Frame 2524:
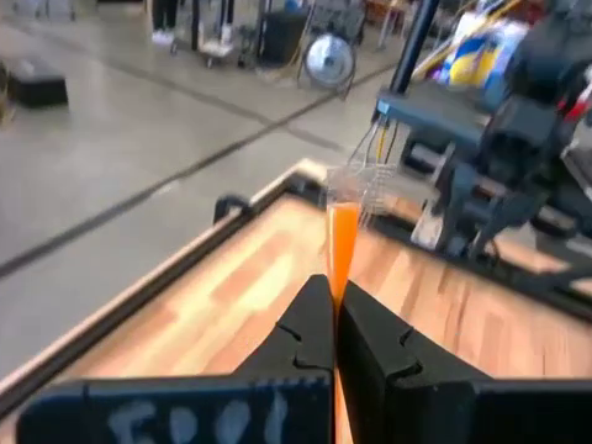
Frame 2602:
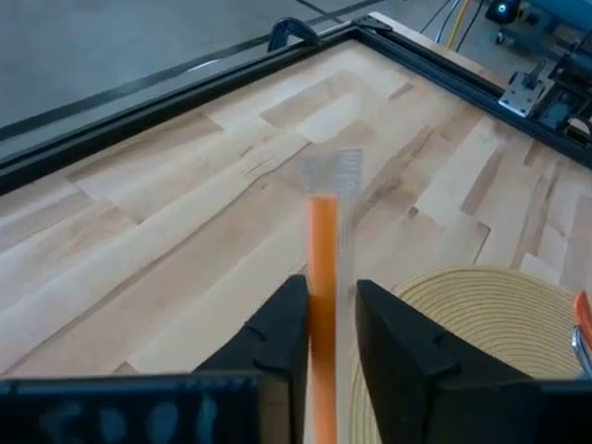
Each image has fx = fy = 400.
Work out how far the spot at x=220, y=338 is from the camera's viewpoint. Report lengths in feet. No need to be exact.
1 foot
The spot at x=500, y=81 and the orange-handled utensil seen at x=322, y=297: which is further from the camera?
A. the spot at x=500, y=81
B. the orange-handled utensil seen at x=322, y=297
A
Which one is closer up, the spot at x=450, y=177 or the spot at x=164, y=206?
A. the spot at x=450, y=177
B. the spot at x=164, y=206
B
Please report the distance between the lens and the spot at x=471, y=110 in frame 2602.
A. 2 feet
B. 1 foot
A
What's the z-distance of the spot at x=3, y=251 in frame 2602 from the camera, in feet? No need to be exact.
1 foot
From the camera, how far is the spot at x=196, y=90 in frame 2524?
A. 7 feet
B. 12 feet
B
